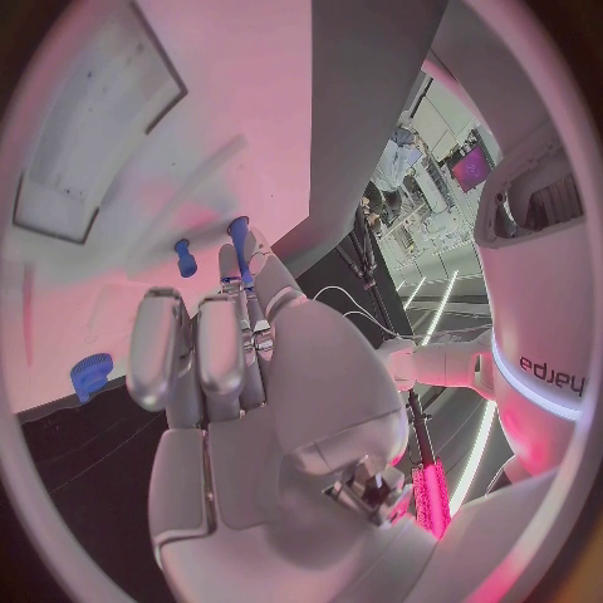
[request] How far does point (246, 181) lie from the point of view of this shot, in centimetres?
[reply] The depth is 11.1 centimetres.
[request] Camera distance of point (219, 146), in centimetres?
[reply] Around 7.4 centimetres.
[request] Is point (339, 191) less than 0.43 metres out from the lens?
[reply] yes
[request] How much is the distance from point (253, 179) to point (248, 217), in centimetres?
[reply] Best guess: 3.5 centimetres.
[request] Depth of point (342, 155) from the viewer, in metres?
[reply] Point (342, 155) sits about 0.162 metres away.
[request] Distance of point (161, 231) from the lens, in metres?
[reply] 0.087 metres or so.
